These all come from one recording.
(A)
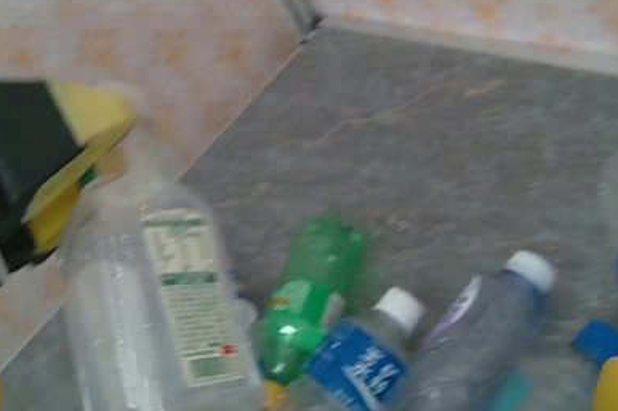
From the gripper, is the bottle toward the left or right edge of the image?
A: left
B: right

A

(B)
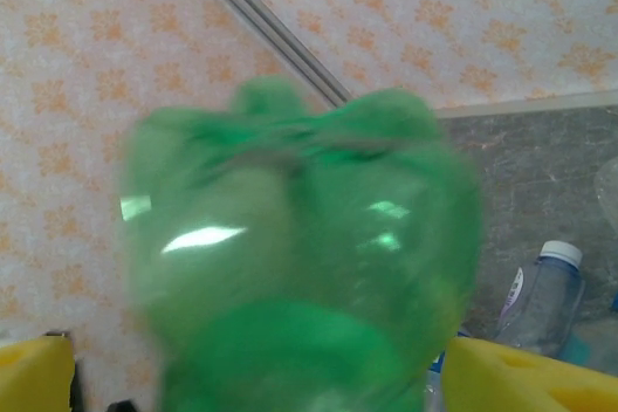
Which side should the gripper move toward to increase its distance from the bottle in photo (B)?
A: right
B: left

B

